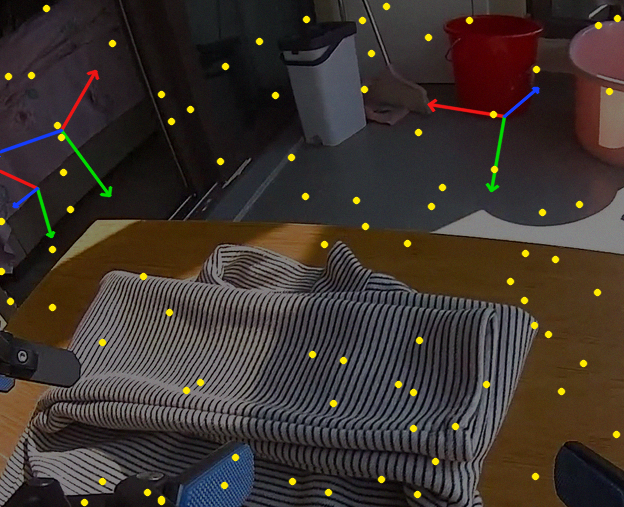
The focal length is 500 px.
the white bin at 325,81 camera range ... 1.52m
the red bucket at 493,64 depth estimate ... 1.47m
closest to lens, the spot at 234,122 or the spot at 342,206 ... the spot at 342,206
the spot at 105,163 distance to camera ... 1.79m
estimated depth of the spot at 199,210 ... 1.43m
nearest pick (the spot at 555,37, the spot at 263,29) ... the spot at 555,37
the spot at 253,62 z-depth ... 1.93m
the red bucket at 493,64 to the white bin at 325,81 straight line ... 0.54m
